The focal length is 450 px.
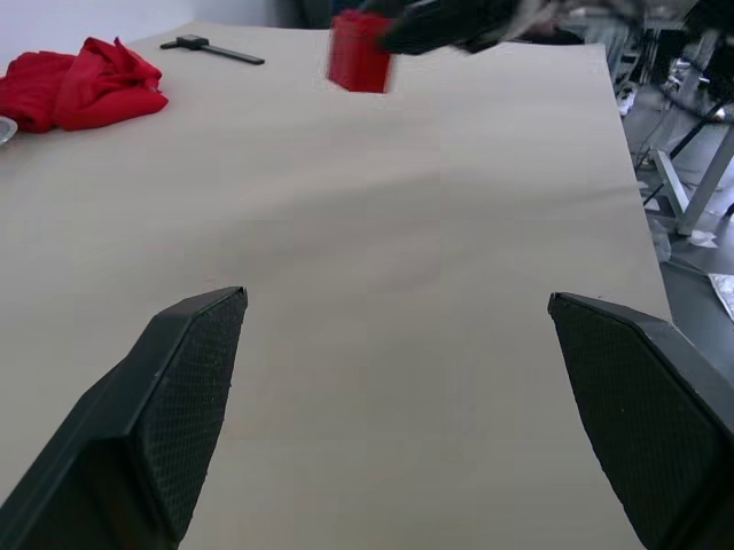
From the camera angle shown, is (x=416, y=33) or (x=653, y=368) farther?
(x=416, y=33)

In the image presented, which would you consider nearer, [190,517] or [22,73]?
[190,517]

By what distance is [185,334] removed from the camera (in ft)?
0.233

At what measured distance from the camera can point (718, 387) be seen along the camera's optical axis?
0.203 ft

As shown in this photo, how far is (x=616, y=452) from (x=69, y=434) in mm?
82

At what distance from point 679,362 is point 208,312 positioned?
7.6cm

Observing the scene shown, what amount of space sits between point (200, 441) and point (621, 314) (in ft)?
0.249

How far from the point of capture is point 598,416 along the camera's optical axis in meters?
0.081

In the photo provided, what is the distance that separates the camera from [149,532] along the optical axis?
6.2 cm

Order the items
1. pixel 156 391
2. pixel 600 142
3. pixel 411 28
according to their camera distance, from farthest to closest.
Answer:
pixel 600 142, pixel 411 28, pixel 156 391

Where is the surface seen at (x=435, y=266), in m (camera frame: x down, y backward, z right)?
(-0.006, -0.275, 0.041)

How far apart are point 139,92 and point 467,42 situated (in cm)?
40.3

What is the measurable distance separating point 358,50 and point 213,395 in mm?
228

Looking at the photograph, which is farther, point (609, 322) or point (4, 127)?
point (4, 127)

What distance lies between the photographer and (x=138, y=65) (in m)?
0.521

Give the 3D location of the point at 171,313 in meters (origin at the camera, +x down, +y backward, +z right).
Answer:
(0.006, -0.078, -0.034)

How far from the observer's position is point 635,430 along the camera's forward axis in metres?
0.070

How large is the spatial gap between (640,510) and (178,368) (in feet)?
0.240

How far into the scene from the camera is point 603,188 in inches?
13.96

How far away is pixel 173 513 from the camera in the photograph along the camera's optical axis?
0.213 ft

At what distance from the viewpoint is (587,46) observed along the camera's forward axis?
0.722 meters

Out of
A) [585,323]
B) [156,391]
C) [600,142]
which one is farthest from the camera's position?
[600,142]

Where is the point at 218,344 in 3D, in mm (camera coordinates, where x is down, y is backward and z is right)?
(12, -83, -27)
